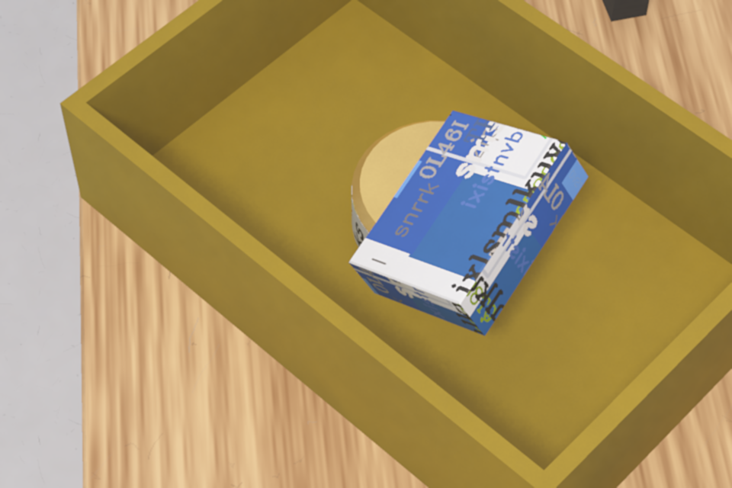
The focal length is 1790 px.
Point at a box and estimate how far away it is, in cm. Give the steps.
Position in the image: (470, 220)
Edge pixels: (411, 307), (525, 131)
Size in pixels = √((525 − 411)² + (307 − 131)²) = 210 px
Actual size ≈ 9.5 cm
Depth = focal length × actual size / size in pixels = 1790 × 9.5 / 210 = 81.0 cm
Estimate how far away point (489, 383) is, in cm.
84.0
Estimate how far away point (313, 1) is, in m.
0.95
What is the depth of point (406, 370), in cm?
76.1
